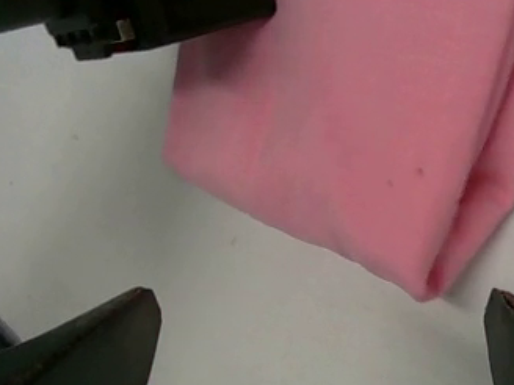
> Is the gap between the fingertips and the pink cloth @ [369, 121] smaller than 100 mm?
no
